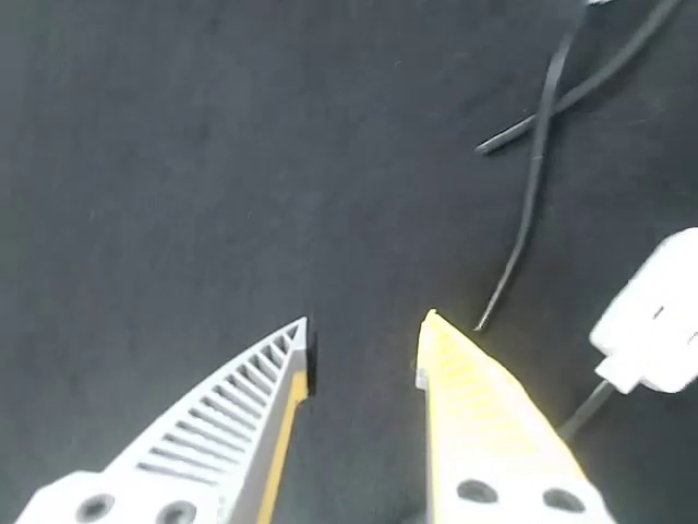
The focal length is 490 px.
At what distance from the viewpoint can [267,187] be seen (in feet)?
0.686

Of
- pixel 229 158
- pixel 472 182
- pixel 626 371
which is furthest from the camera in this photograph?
pixel 229 158

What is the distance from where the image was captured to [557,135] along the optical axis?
0.620 feet

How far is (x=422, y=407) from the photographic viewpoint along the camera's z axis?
0.600ft

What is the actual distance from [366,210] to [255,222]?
0.155 ft

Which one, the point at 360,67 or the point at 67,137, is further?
the point at 67,137

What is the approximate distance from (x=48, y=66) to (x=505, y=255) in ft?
0.757

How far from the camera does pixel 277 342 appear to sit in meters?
0.119

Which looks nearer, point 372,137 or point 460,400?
point 460,400

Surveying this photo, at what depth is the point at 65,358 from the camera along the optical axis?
8.50 inches

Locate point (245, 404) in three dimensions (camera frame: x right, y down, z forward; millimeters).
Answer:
(-18, 29, 98)

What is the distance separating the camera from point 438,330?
0.398ft

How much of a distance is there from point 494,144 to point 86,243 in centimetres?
17.9

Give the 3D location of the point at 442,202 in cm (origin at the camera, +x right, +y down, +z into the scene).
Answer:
(4.1, -2.1, 19.3)

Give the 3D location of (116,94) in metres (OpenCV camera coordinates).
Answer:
(-0.103, -0.075, 0.232)

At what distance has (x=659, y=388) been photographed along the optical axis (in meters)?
0.160

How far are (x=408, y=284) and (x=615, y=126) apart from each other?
9.7cm

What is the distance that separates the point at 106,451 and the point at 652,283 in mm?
214

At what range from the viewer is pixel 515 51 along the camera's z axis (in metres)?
0.197

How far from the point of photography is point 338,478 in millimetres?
185

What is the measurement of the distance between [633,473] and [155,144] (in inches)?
8.90

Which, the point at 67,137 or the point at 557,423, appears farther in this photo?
the point at 67,137

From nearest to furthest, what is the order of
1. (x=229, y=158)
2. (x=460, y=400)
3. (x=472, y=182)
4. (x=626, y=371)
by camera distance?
(x=460, y=400) < (x=626, y=371) < (x=472, y=182) < (x=229, y=158)
